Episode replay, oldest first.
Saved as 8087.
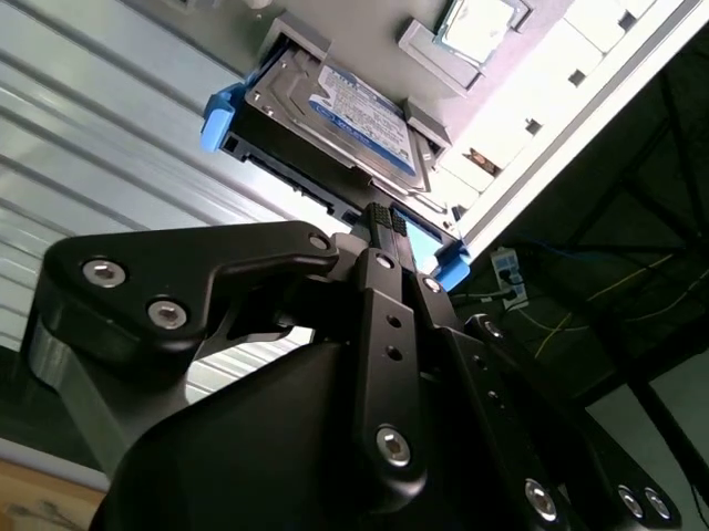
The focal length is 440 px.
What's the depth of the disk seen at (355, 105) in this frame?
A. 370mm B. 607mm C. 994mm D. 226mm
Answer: D
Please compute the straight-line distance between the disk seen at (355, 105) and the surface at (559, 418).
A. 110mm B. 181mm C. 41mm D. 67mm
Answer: B
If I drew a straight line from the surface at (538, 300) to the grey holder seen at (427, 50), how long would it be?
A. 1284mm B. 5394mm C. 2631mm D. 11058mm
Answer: A
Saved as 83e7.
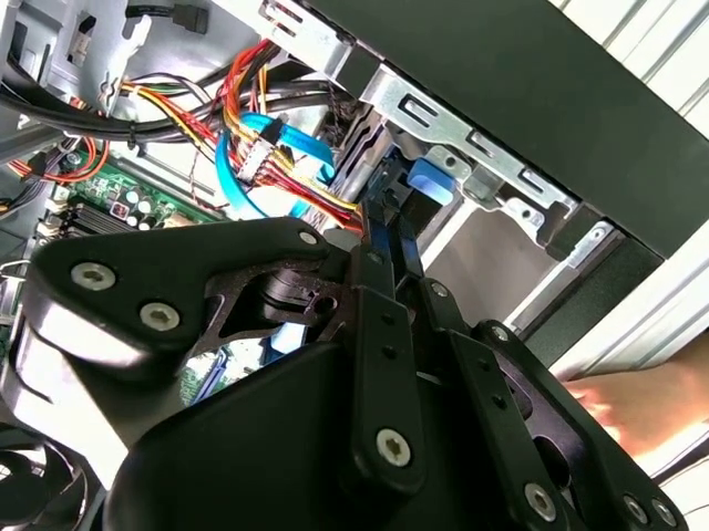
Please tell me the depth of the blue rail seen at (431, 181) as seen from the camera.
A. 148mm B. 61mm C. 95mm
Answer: A
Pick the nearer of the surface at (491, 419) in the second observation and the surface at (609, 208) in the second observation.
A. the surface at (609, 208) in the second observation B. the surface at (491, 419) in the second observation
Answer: B
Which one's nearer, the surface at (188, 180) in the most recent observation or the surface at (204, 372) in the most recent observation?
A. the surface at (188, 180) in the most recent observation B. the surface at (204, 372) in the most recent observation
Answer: A
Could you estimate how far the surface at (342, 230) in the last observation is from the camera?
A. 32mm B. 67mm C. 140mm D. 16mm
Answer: C
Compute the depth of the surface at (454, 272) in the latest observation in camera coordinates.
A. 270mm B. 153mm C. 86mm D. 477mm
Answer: A
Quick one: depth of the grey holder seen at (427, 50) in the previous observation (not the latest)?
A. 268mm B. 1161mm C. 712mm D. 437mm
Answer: A
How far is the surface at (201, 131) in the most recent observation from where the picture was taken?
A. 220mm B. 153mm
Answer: A
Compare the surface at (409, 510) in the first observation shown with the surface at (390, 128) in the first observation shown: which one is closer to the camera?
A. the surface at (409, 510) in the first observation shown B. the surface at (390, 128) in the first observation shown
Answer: A
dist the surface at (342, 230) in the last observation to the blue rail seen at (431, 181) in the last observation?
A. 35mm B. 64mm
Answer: A
